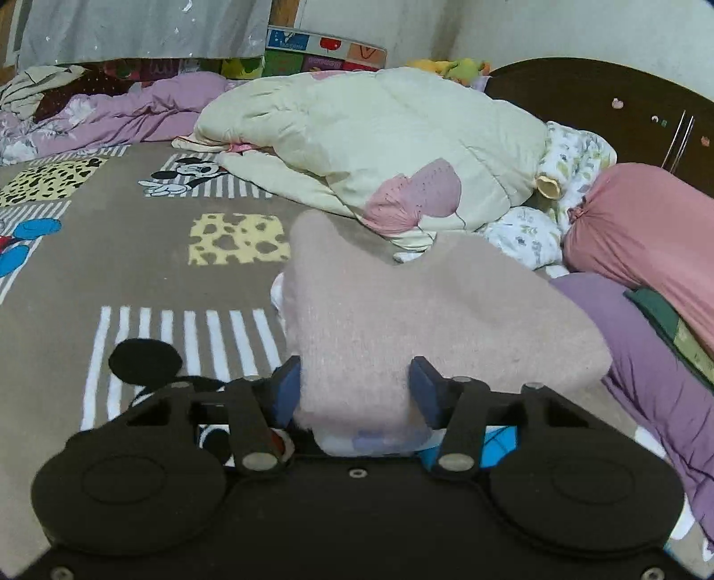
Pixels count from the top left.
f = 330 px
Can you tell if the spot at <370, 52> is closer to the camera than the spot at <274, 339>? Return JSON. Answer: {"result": false}
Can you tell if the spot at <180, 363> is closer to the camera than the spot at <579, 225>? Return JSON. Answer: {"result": true}
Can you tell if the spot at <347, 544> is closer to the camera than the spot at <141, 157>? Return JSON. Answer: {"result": true}
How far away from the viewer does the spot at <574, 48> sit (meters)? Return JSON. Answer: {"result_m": 0.677}
